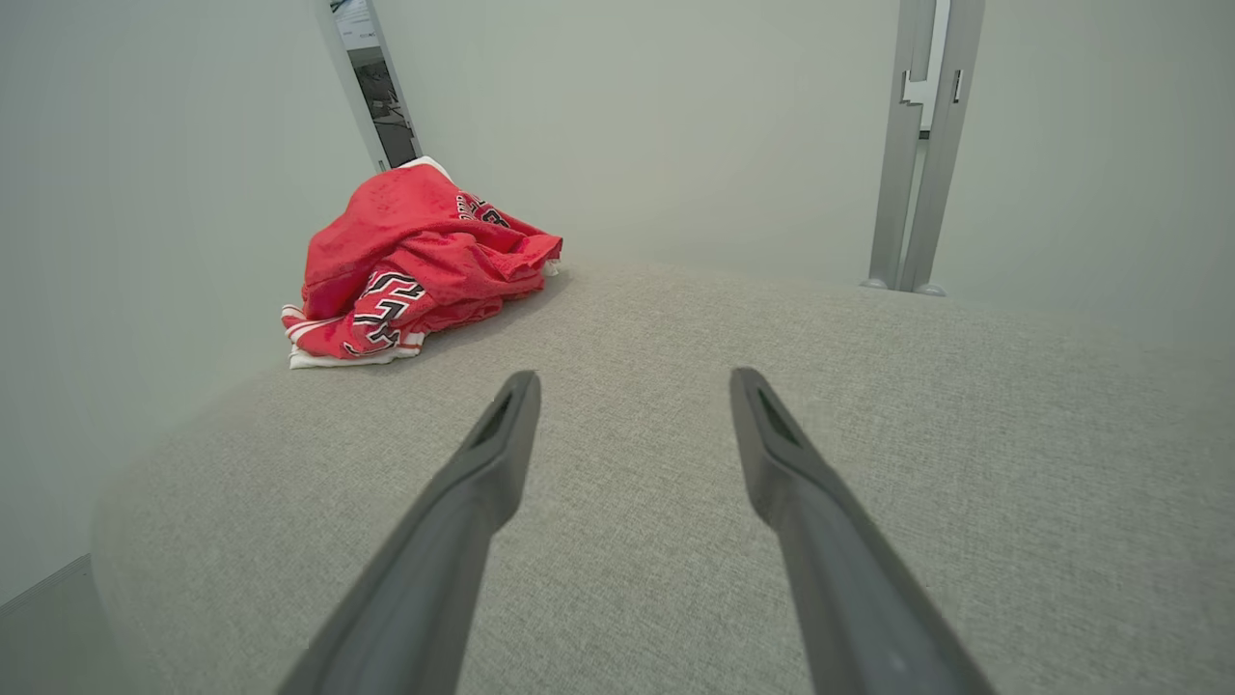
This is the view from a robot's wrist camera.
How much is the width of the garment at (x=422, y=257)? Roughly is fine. 23 cm
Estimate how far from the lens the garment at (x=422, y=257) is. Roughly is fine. 38 cm
